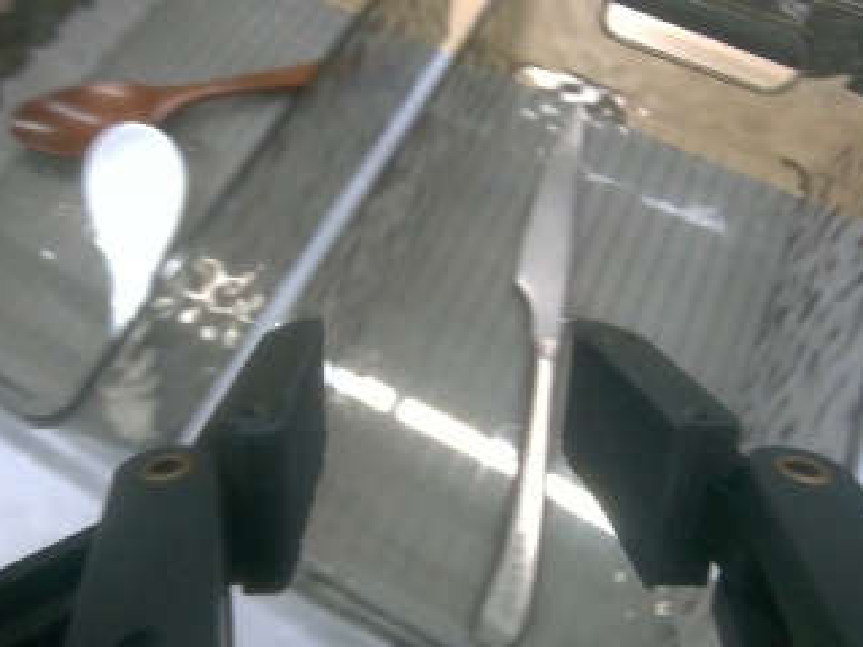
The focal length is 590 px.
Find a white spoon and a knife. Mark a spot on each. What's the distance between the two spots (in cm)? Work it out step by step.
White spoon: pixel (133, 160), depth ≈ 25.3 cm
Knife: pixel (546, 249), depth ≈ 25.6 cm
Difference in the image plane ≈ 18.3 cm
Depth difference = 25.6 - 25.3 = 0.3 cm
Straight-line distance = sqrt(difference in the image plane^2 + depth difference^2) = sqrt(18.3^2 + 0.3^2) = 18.3 cm
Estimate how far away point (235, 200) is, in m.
0.188
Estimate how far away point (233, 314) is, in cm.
22.5
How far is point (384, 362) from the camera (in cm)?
24.1
